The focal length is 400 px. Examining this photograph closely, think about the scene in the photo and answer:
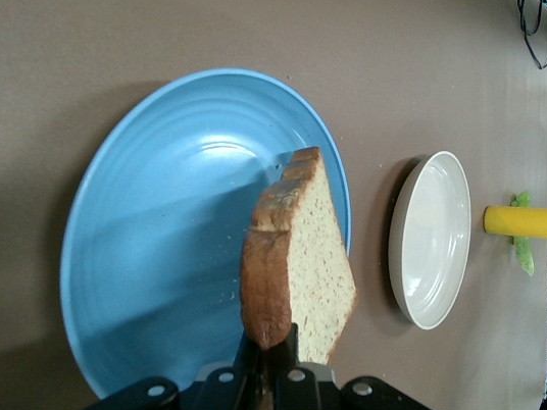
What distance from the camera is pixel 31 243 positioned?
0.175 metres

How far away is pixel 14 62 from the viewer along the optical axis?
0.166 meters

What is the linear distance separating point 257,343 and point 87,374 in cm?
8.3

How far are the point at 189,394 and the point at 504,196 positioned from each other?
2.678ft

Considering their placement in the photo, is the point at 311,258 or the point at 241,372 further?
the point at 311,258

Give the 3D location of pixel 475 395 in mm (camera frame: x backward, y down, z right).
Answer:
(-692, 342, 362)

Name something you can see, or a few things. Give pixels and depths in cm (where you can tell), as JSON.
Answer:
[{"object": "slice", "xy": [296, 258]}, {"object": "plate", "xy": [159, 253], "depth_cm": 21.0}]

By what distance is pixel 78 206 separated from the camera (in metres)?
0.163

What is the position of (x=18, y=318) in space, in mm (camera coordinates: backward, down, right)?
(-173, 48, -108)

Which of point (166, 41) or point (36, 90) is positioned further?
point (166, 41)

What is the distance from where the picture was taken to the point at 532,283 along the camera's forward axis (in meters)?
1.060

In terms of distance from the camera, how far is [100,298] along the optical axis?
7.35 inches

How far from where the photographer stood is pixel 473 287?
0.646 m

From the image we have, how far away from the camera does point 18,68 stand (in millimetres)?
167

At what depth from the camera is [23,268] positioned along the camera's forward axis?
173 mm

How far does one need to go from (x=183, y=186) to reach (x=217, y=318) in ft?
0.270

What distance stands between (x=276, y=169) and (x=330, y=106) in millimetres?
92

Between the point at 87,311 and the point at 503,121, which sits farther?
the point at 503,121
